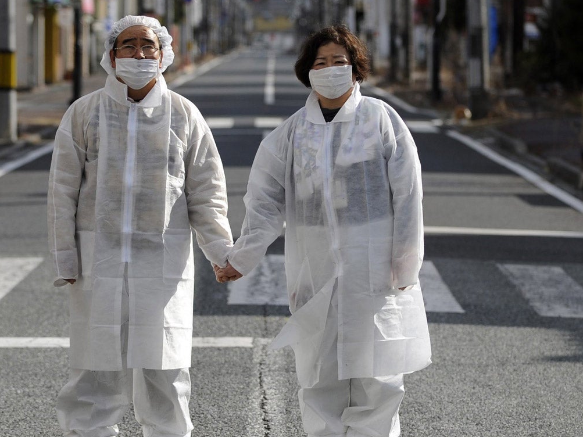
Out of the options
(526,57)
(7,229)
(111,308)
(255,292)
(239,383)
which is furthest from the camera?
(526,57)

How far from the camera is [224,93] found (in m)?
43.0

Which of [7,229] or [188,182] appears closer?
[188,182]

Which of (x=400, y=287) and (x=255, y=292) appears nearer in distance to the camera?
(x=400, y=287)

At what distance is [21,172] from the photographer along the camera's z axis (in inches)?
760

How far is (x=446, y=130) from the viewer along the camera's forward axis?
89.9ft

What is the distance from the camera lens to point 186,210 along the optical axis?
565cm

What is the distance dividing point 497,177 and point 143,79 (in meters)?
13.8

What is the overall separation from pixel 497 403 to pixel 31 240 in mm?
6735

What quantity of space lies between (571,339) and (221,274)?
3.74m

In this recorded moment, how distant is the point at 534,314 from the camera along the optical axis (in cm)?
962

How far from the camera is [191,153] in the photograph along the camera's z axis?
223 inches

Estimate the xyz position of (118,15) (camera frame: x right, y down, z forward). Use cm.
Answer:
(-816, -955, 6738)

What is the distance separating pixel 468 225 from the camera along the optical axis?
14.2 meters

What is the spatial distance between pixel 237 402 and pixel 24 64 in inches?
1670

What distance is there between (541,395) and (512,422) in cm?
60

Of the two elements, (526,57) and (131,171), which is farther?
(526,57)

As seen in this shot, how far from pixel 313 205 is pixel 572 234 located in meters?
8.58

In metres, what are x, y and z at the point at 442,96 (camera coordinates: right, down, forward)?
(3.97, -3.20, 37.93)

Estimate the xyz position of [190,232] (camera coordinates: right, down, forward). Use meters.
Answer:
(-0.40, 0.05, 5.66)

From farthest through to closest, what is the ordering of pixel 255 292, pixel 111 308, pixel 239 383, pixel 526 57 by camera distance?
1. pixel 526 57
2. pixel 255 292
3. pixel 239 383
4. pixel 111 308

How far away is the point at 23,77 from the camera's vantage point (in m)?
47.5

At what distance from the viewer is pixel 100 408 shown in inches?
223
